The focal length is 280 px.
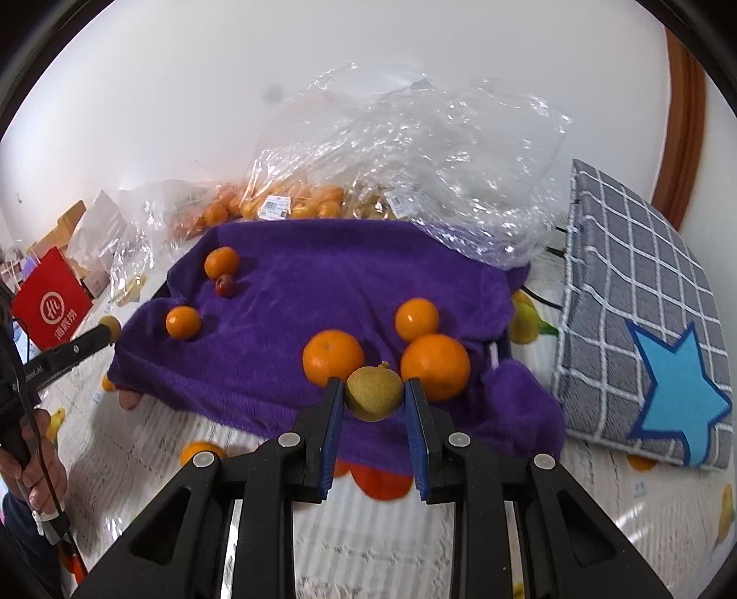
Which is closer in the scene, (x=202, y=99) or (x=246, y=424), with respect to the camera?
(x=246, y=424)

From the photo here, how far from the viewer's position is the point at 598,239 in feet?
0.664

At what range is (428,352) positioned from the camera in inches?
6.32

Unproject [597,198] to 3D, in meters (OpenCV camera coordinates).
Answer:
(0.248, -0.128, 0.223)

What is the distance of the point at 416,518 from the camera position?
130 millimetres

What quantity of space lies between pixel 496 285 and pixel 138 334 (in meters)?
0.331

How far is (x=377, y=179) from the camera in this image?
0.302 meters

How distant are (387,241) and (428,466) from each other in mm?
236

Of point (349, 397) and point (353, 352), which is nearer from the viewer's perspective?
point (349, 397)

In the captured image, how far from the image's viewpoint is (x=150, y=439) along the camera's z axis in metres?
0.164

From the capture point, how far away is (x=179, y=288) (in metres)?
0.258

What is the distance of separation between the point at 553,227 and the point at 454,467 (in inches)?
9.29

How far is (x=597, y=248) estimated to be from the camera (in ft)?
0.652

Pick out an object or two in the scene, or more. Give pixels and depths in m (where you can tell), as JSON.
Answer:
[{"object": "blue star", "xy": [645, 332]}, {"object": "purple towel", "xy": [322, 294], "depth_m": 0.255}, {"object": "small red fruit", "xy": [225, 284], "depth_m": 0.253}, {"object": "red bag", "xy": [50, 304]}]

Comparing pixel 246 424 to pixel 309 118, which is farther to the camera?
pixel 309 118

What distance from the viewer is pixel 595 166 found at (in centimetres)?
30.9

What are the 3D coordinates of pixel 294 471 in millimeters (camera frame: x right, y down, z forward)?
(-22, 43, 67)

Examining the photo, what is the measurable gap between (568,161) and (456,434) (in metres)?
0.467
